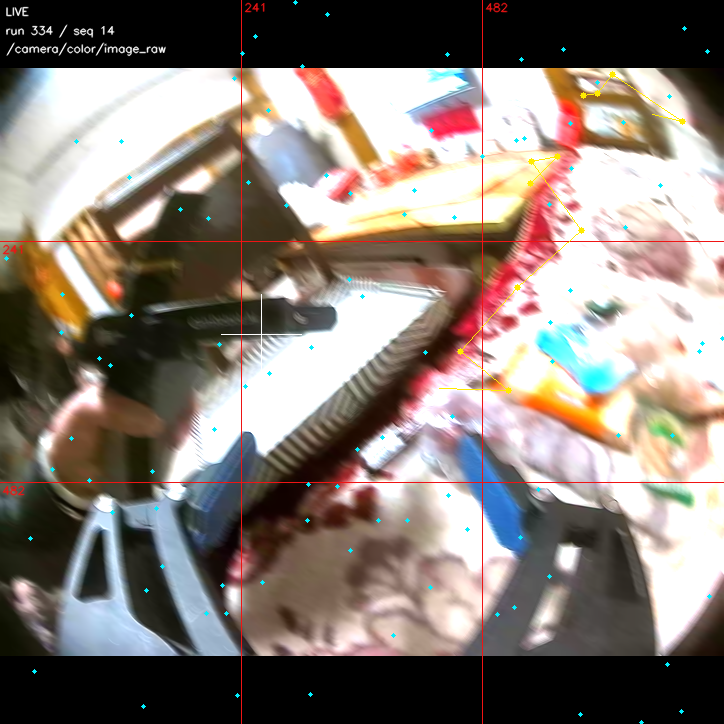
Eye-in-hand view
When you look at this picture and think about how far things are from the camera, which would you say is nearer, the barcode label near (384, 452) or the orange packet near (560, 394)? The nearer one is the orange packet.
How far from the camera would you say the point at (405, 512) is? That's 7.3 inches.
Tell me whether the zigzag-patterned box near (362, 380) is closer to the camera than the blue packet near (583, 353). no
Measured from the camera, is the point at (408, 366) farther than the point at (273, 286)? no
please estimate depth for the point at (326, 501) I'd estimate 8.9 inches.
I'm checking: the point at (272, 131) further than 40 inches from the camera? yes
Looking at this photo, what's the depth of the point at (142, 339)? 4.1 inches or so.
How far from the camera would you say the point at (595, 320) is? Around 6.8 inches.
